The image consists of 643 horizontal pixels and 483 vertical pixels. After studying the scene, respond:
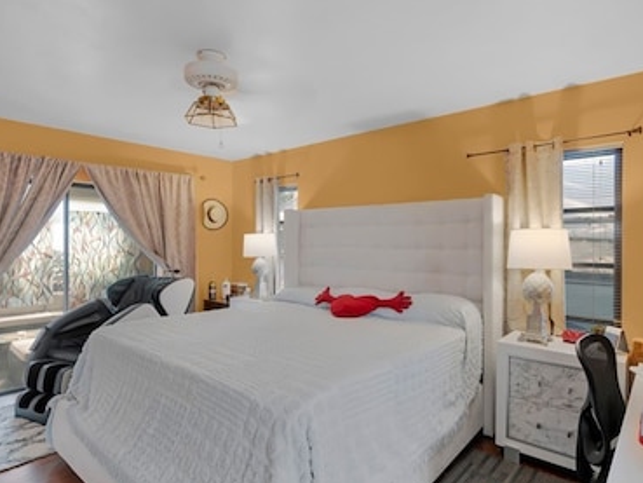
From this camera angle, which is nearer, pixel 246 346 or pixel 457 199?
pixel 246 346

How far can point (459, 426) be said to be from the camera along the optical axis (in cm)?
242

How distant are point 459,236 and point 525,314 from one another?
30.7 inches

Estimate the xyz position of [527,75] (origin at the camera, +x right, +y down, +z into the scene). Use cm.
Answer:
(142, -114, 259)

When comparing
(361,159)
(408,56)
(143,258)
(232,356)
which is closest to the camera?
(232,356)

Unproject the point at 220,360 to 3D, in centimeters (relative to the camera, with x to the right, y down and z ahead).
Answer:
(-49, 59, 198)

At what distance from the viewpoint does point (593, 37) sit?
2.10 meters

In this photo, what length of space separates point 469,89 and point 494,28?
0.84 m

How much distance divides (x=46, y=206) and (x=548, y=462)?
4.70m

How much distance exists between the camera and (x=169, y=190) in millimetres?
4785

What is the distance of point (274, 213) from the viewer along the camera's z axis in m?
4.95

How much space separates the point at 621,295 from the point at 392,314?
5.25 feet

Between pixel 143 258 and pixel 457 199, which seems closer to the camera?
pixel 457 199

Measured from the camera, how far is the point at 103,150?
435cm

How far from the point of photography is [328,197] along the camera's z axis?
4386mm

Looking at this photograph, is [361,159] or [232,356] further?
[361,159]

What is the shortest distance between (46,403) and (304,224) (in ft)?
8.89

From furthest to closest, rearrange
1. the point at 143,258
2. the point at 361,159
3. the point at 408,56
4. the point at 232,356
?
1. the point at 143,258
2. the point at 361,159
3. the point at 408,56
4. the point at 232,356

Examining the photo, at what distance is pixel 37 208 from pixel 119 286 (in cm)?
110

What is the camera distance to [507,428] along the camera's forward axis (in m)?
2.51

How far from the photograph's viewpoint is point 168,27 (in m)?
2.12

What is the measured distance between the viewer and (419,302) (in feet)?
9.69

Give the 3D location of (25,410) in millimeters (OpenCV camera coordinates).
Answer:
(-2394, 1373, 3337)
